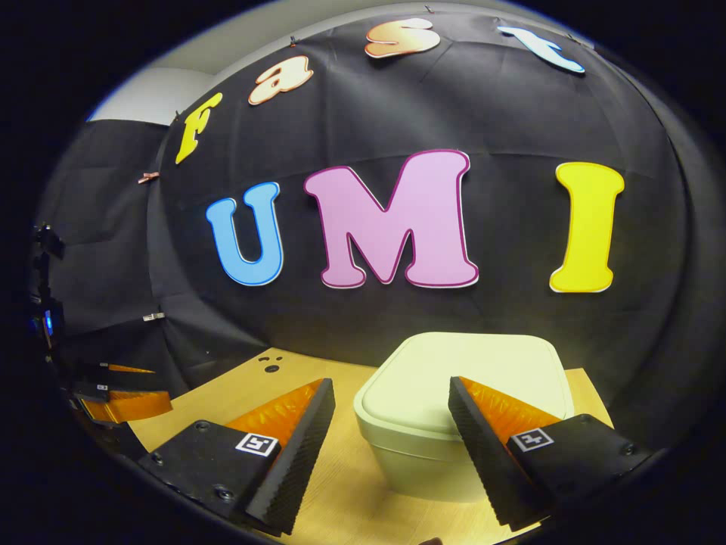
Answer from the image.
the bin located at (466, 371) to the spot at pixel (188, 331) dist - 41.1in
camera proximity the spot at pixel (501, 175) vs the bin located at (466, 371) - the bin located at (466, 371)
the spot at pixel (499, 378) vs the spot at pixel (320, 395) depth delta - 2.9in
depth to the spot at pixel (489, 237) - 15.9in
the spot at pixel (188, 331) camera depth - 31.6in
depth at the spot at pixel (398, 276) - 19.9in
the spot at pixel (470, 393) distance from viewpoint - 4.5in
